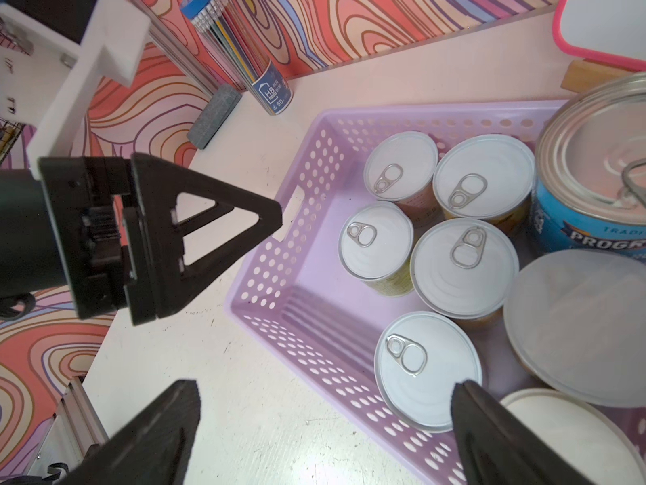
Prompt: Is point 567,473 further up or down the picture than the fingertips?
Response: down

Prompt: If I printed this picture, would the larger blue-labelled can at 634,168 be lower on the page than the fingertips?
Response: no

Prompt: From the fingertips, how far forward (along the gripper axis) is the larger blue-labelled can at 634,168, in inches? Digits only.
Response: 3.2

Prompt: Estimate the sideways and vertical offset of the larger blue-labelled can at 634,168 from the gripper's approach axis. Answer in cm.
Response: right 15.7 and up 5.6

